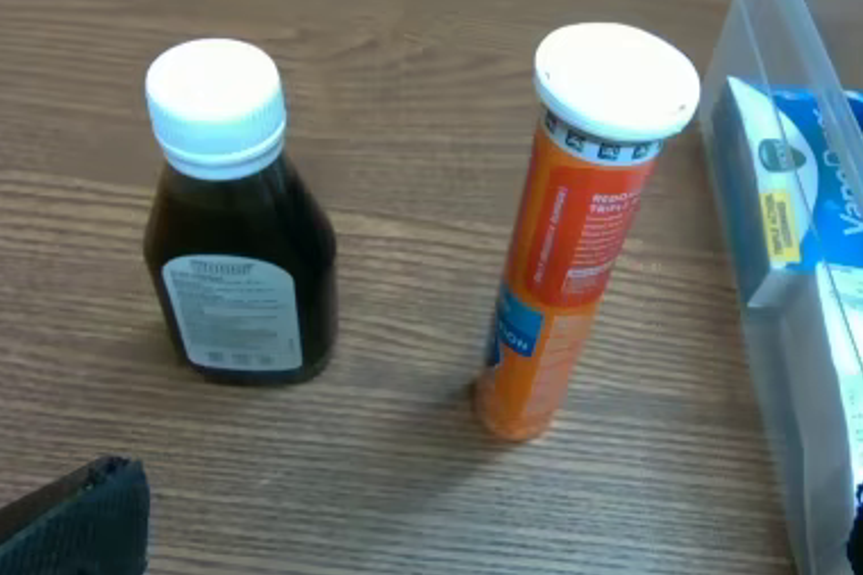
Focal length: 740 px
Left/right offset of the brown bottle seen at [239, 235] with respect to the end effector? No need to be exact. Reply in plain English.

About 0.06 metres left.

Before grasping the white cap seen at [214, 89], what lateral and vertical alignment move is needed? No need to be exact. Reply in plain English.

Needs 0.06 metres left and 0.03 metres up to point at the white cap seen at [214, 89].

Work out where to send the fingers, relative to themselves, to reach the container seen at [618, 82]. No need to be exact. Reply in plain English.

It needs 0.02 metres right, 0.04 metres up and 0.07 metres forward.

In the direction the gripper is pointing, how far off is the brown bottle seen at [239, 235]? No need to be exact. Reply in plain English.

It's 0.10 metres.

